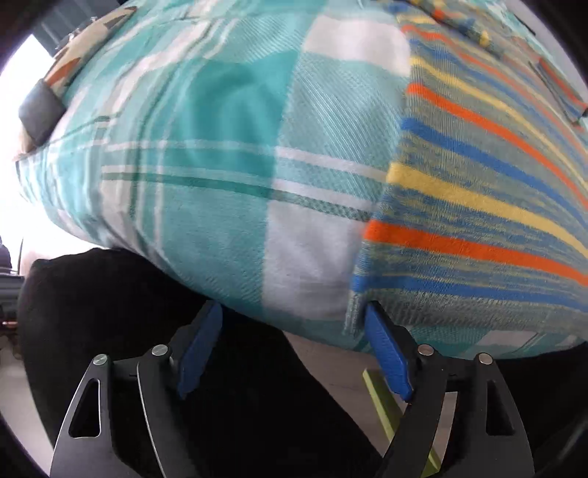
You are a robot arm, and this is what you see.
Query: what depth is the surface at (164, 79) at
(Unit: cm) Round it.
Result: The surface at (164, 79) sits about 11 centimetres away.
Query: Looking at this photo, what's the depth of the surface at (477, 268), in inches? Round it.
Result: Roughly 3 inches.
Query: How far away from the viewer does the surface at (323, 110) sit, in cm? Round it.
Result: 9 centimetres, roughly.
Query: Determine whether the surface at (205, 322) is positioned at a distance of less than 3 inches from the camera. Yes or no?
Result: No
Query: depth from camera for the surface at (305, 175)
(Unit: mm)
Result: Its depth is about 94 millimetres.
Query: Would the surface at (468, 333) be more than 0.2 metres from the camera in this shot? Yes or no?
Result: No
